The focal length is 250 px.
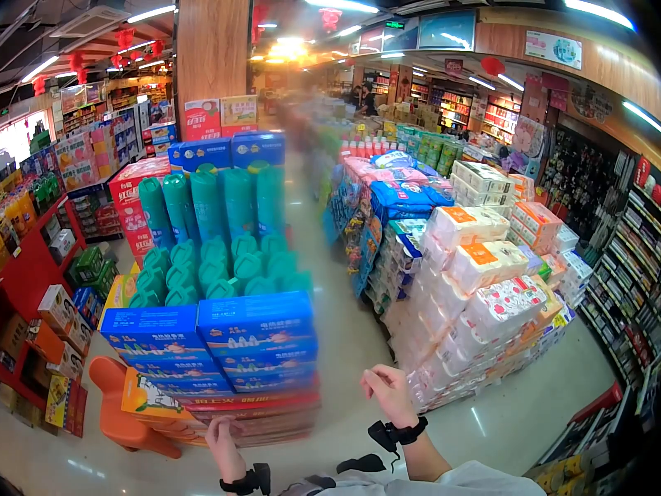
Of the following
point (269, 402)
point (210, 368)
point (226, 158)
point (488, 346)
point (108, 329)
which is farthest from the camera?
point (488, 346)

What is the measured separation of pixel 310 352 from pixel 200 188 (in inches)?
16.59

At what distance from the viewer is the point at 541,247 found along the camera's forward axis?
4.346 ft

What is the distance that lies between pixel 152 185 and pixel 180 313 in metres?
0.35

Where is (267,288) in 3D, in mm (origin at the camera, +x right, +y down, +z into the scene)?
(-111, 72, 437)

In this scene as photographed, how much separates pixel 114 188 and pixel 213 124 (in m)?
1.04

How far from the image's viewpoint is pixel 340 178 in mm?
2233

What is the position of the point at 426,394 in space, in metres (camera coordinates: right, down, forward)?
(0.494, 0.728, 1.056)

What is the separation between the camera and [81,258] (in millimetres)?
1376

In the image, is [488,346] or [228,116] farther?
[228,116]

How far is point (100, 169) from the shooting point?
187.1 centimetres

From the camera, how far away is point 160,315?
0.32 meters

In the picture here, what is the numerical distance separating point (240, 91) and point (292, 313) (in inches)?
70.92

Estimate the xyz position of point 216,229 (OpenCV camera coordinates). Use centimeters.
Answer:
(-27.2, -4.4, 56.7)

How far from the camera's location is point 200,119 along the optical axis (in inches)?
56.14

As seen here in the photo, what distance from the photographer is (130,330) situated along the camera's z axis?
290 millimetres

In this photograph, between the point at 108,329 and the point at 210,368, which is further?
the point at 210,368

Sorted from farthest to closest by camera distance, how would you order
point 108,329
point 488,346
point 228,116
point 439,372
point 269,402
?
point 228,116, point 439,372, point 488,346, point 269,402, point 108,329

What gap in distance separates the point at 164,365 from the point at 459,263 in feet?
3.41

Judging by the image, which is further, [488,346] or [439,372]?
[439,372]

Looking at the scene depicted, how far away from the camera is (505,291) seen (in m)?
0.87

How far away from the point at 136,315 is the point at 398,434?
48.1 cm

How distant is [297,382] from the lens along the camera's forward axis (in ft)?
1.74
